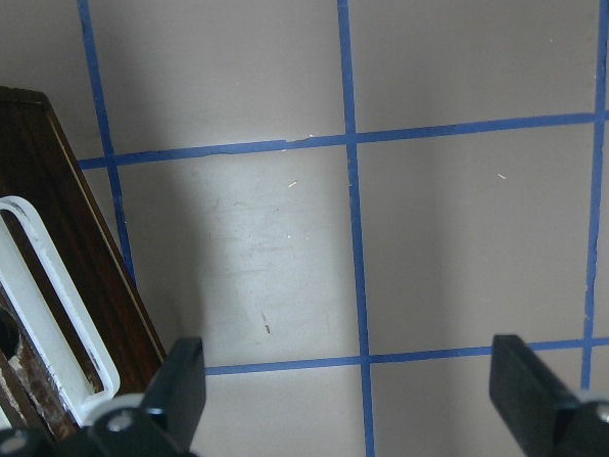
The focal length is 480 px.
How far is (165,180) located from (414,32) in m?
0.274

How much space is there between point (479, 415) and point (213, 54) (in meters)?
0.468

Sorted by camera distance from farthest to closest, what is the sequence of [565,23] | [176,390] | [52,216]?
[565,23]
[52,216]
[176,390]

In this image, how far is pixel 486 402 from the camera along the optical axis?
519 mm

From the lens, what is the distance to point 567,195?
0.465 metres

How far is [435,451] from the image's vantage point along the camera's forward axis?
1.754 feet

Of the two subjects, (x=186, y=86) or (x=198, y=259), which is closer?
(x=186, y=86)

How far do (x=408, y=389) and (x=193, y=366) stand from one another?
435 millimetres

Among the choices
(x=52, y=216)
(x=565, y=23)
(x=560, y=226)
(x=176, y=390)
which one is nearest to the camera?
(x=176, y=390)

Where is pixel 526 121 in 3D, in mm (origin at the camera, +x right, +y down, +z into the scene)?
(211, -102, 450)

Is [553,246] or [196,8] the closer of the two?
[196,8]

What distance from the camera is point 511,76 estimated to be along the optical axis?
442mm

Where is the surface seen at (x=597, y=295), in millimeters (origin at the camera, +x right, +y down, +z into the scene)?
(303, 70, 487)

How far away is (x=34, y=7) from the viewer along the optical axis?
0.439 metres

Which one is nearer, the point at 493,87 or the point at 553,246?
the point at 493,87

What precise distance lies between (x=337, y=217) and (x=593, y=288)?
0.274 meters

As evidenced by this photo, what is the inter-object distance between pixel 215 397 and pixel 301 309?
14.1cm

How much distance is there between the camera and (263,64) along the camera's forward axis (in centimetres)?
44.6

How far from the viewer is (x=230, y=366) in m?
0.515

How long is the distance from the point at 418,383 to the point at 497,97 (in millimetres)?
305

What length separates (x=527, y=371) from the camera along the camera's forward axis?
0.118 metres

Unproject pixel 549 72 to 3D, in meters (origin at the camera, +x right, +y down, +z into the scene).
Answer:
(0.228, -0.146, 0.440)

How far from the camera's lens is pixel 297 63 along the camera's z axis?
0.445 meters
